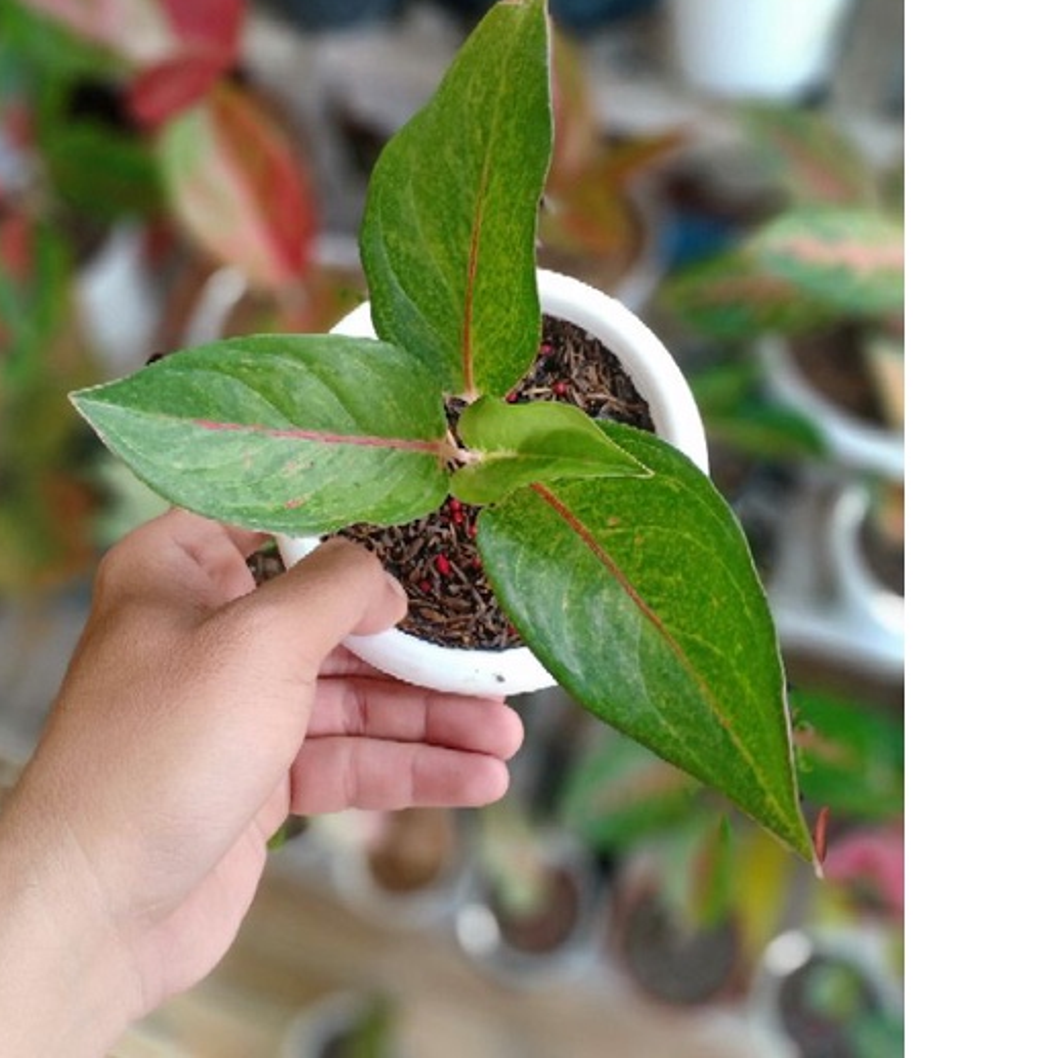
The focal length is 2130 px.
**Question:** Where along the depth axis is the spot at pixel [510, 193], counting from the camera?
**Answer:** 54.6 centimeters.

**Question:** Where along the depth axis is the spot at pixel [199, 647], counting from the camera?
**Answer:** 59.6 centimeters.

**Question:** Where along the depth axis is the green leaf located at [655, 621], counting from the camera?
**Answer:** 53.9 centimeters.

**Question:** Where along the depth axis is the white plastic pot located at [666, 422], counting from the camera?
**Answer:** 62.1 centimeters.

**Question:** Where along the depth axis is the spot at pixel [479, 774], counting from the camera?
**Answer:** 74.0 centimeters.

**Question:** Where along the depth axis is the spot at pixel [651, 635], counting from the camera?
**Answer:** 53.8 centimeters.

